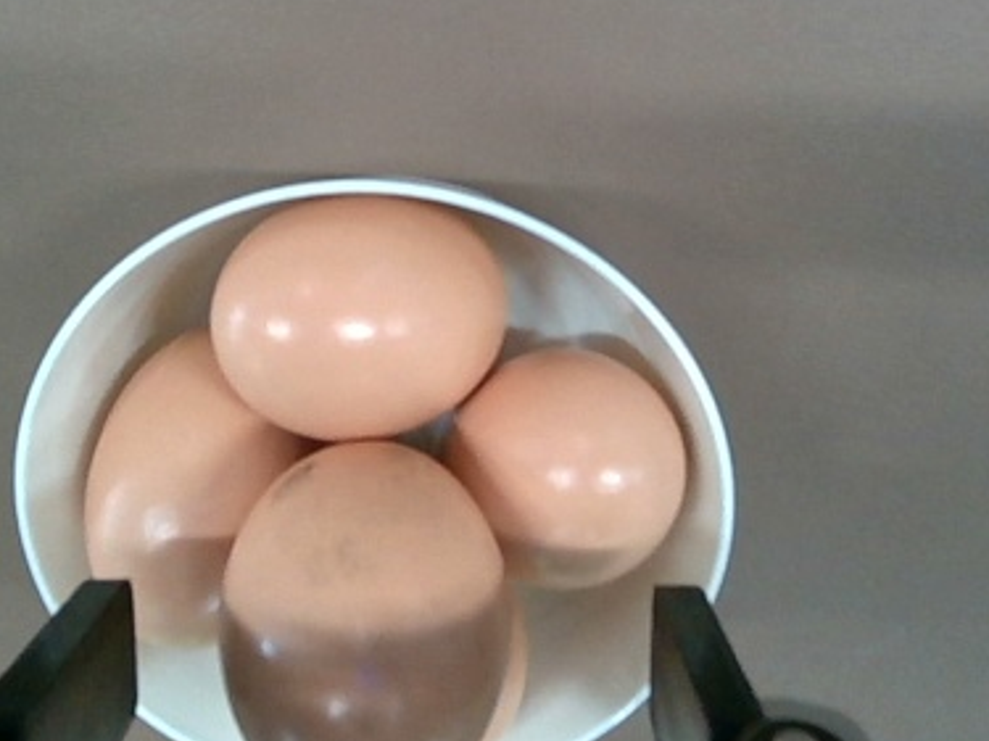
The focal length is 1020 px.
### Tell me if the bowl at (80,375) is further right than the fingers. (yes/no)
no

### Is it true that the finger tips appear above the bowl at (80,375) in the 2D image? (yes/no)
no

